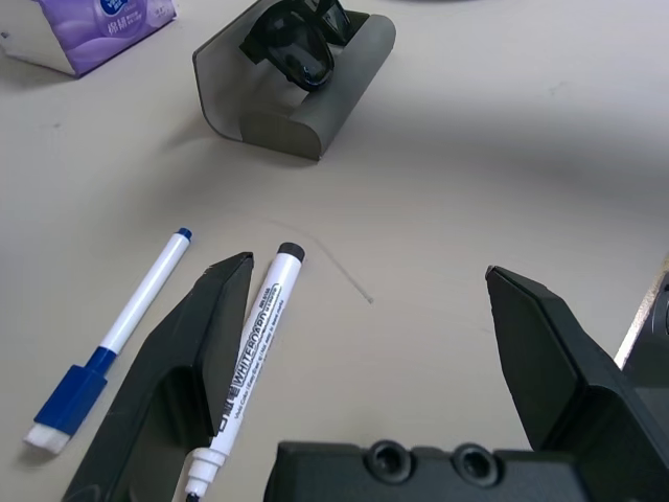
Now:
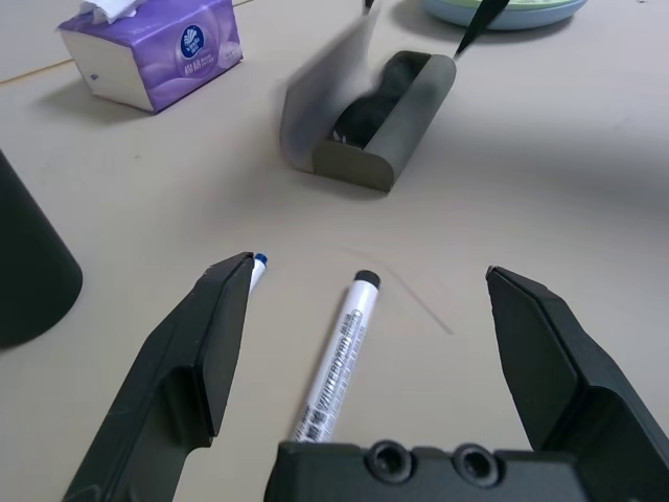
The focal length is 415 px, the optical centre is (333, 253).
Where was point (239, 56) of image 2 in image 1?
[172, 14]
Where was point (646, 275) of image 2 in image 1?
[560, 242]
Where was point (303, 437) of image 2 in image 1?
hidden
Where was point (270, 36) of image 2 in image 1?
out of view
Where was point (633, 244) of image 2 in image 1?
[552, 211]
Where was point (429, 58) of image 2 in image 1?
[366, 18]
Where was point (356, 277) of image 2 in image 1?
[280, 250]
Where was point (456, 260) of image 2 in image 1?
[381, 231]
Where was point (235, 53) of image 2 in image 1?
[167, 10]
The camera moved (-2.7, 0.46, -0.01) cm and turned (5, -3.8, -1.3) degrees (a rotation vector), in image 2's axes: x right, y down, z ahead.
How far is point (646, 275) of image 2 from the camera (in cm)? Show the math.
Same point in image 1: (560, 242)
Lens distortion: small
Without the rotation = (560, 242) rotated by (-5, 3.8, 1.3) degrees = (597, 284)
Shift in x = 597 - 646 = -49 px
Pixels from centre = 597 - 333 = 264 px
Depth = (focal length × move right - pixels from centre × move ahead) / shift = (415 × (-2.7) - 264 × (-0.01)) / (-49) = (-1120.5 - (-2.64)) / (-49) = -1117.86 / (-49) = 22.8 cm
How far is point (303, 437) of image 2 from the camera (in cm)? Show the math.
Same point in image 1: hidden, so can't triangulate
Depth ≈ 17.2 cm
